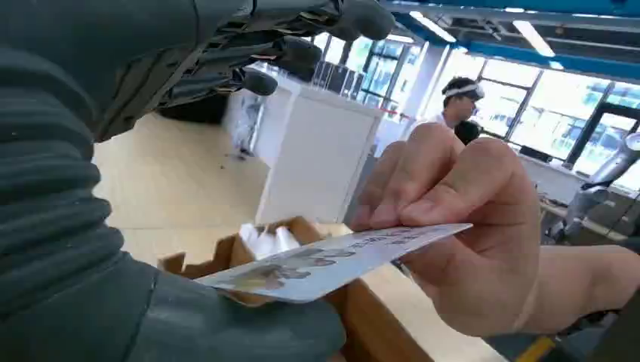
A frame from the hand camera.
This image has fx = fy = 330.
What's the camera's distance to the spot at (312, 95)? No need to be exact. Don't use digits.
Four hundred ninety-eight millimetres
